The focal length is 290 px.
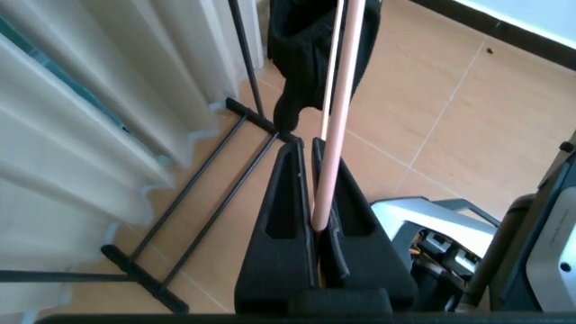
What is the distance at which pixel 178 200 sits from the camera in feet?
3.903

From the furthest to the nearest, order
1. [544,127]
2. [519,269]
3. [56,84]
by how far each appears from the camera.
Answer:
[544,127] > [56,84] > [519,269]

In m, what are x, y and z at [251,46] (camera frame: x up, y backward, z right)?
(0.497, -1.249, -0.142)

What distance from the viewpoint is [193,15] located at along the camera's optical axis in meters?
0.871

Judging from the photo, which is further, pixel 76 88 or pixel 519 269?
pixel 76 88

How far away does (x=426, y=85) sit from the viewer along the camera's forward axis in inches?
52.37

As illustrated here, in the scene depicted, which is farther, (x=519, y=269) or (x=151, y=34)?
(x=151, y=34)

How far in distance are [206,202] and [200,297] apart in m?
0.349

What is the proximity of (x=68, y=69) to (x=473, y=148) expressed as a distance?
138.0 centimetres

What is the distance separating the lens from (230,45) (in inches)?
47.33

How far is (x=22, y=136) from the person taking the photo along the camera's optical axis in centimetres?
66.5

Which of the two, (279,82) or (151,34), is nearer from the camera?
(151,34)

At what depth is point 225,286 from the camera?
1066mm

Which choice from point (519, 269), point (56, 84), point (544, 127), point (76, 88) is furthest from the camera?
point (544, 127)

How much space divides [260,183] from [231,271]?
0.352 m

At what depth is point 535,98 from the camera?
125.9cm

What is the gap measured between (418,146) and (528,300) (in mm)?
1055

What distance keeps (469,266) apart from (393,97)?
75.6 cm

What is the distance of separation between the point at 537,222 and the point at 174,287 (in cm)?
111.0

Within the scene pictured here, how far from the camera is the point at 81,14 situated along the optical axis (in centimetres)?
63.7

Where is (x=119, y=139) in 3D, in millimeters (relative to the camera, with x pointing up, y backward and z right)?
(70, -874, -493)

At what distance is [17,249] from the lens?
0.830 m

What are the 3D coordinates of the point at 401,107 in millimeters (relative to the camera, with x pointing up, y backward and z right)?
(246, -1296, 515)
